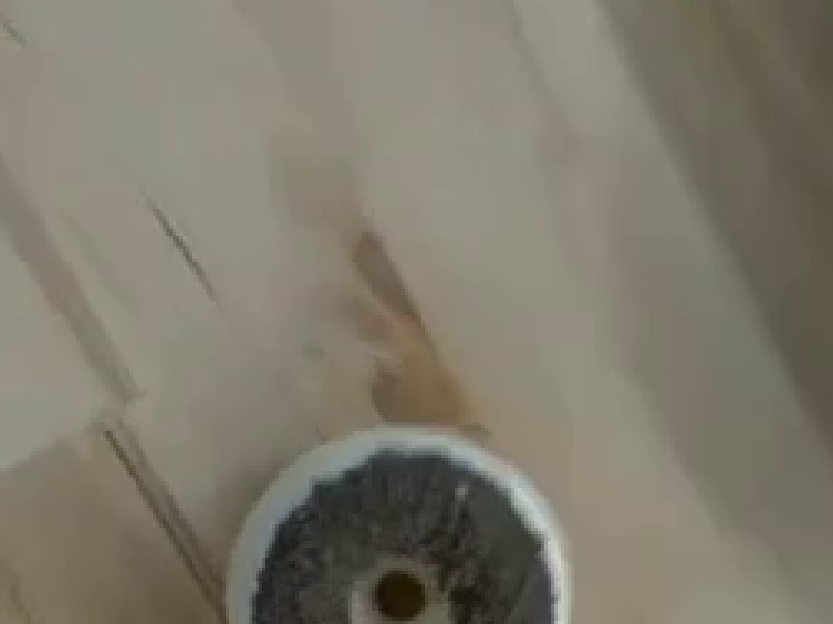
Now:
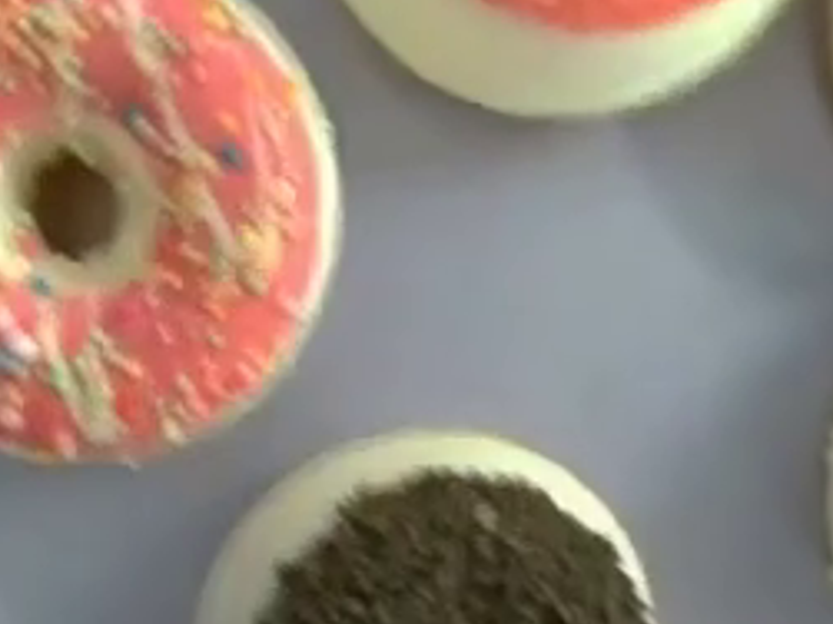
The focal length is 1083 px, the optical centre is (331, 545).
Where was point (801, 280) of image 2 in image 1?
out of view
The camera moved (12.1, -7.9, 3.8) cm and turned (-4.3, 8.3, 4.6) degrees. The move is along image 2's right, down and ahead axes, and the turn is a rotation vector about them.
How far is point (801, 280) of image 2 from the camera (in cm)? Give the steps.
In image 1: out of view, so can't triangulate
Depth ≈ 12.4 cm
